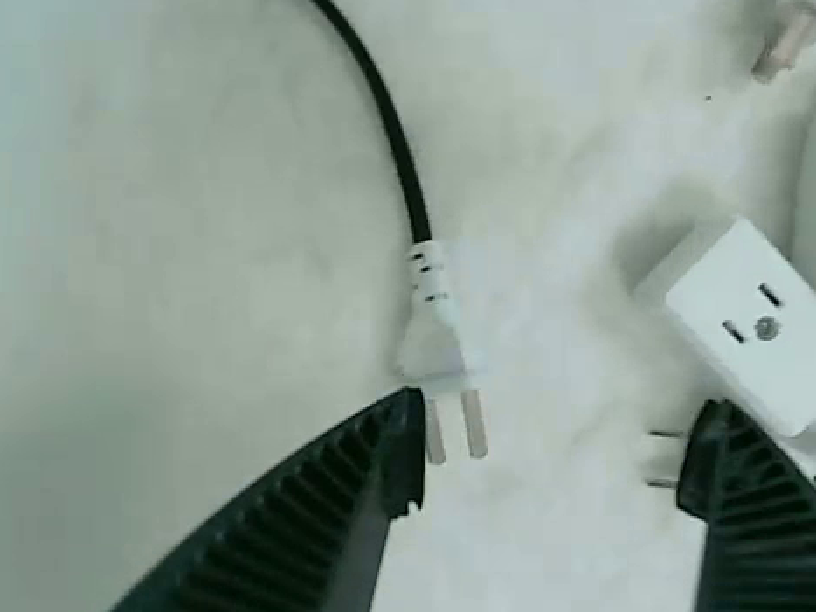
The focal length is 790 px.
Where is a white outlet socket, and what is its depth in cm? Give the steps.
Location: (752, 326)
Endpoints: (718, 377), (810, 288)
Apparent size = sqrt((810 - 718)**2 + (377 - 288)**2) = 128 px
Physical size ~ 2.9 cm
Distance from the camera = focal length * physical size / apparent size = 790 * 2.9 / 128 = 17.9 cm
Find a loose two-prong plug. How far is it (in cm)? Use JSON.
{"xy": [434, 359], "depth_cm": 19.4}
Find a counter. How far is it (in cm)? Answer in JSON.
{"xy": [110, 284], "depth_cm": 19.0}
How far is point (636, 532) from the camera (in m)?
0.197
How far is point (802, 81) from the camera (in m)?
0.199
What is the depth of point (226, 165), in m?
0.192
